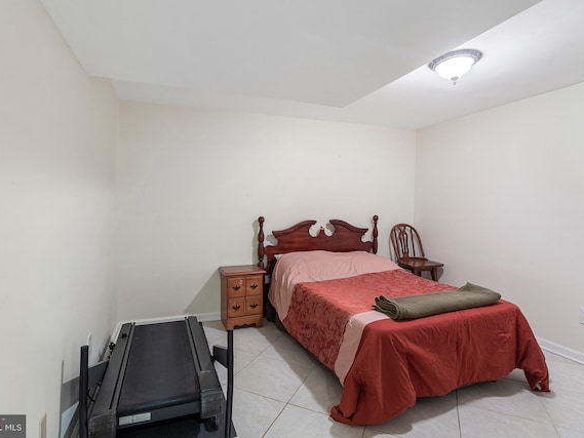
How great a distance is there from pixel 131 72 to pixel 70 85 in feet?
1.25

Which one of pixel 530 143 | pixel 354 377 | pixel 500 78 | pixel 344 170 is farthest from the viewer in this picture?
pixel 344 170

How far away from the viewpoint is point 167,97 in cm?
299

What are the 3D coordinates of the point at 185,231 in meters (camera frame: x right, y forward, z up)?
(-1.17, 3.35, -0.14)

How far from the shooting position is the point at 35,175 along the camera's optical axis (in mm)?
1175

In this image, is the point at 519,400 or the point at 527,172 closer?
the point at 519,400

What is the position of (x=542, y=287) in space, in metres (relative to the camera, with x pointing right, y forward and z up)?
(2.38, 3.00, -0.65)

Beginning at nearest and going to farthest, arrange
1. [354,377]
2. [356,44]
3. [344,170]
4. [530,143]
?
1. [356,44]
2. [354,377]
3. [530,143]
4. [344,170]

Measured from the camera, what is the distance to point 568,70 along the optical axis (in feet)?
8.09

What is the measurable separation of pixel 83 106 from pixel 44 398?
5.09ft

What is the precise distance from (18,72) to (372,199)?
3.82 metres

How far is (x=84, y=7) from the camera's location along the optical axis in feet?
3.98

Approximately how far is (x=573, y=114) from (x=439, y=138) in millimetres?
1424

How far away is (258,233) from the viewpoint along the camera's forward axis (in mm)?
3619

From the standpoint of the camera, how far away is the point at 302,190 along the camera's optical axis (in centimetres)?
384

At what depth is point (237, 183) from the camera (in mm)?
3526

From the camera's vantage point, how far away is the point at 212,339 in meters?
3.03

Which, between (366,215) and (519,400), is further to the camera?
(366,215)

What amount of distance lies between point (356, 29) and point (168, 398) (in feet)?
6.62

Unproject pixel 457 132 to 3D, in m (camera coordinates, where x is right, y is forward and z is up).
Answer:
(2.01, 3.82, 1.05)

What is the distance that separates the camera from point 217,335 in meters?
3.10

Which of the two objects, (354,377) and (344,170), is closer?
(354,377)

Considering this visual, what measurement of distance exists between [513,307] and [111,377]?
9.11 ft
